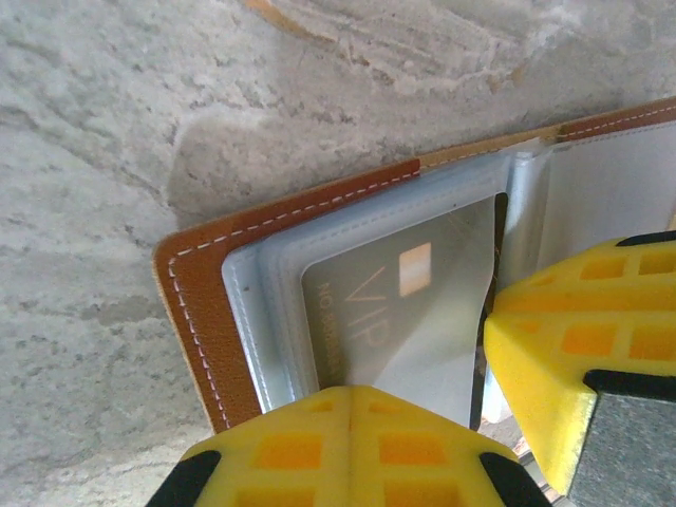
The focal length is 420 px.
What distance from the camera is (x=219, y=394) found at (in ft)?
0.274

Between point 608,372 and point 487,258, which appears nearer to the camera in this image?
point 608,372

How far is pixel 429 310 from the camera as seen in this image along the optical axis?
9.7 cm

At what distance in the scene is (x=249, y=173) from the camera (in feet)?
0.247

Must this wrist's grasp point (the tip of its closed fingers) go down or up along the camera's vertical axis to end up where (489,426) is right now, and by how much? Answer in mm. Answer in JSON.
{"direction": "down", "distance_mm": 34}

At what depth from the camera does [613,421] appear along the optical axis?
2.89 inches

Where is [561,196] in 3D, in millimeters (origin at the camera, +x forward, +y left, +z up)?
(117, -62, 16)

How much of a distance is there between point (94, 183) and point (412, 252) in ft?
0.194

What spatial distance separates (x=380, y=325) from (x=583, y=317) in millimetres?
45

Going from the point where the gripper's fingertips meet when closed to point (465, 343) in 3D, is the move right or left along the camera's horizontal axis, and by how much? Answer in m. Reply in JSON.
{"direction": "right", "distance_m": 0.031}

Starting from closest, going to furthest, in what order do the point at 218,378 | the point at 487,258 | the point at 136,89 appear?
the point at 136,89
the point at 218,378
the point at 487,258

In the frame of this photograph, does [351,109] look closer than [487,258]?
Yes

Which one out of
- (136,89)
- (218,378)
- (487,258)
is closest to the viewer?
(136,89)

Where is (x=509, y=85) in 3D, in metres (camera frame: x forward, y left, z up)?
(0.099, -0.040, 0.041)

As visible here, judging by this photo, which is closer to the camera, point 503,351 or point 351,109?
point 351,109

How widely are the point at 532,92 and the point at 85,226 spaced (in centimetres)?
10.3

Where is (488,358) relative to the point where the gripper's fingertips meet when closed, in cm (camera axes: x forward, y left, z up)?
(2.1, -3.9, 0.6)

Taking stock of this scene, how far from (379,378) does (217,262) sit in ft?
0.158

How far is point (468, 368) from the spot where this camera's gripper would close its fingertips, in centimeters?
4.0

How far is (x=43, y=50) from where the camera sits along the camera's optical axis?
5.4 centimetres

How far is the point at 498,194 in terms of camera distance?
97 millimetres

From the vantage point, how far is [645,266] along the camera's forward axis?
0.102 m

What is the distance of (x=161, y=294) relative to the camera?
7.1 centimetres

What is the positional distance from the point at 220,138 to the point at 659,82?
0.462 ft

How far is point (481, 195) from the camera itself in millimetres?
92

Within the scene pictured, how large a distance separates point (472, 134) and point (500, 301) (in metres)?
0.045

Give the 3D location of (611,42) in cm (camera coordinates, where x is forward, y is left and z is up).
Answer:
(11.1, -7.3, 5.7)
